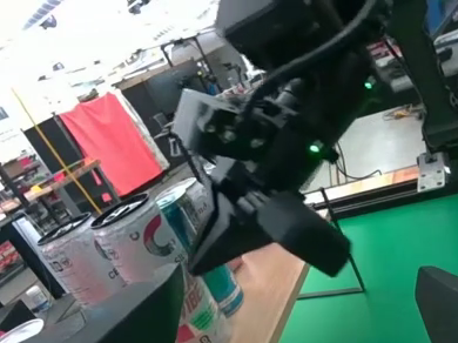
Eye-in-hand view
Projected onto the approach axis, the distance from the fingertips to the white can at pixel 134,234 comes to 18.2 cm.
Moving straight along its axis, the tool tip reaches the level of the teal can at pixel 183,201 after 25.6 cm.
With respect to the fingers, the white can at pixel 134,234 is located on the left.
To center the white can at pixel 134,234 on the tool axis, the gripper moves 11.6 cm left and 6.2 cm down.
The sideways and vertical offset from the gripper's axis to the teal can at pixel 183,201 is 9.2 cm left and 5.9 cm down.
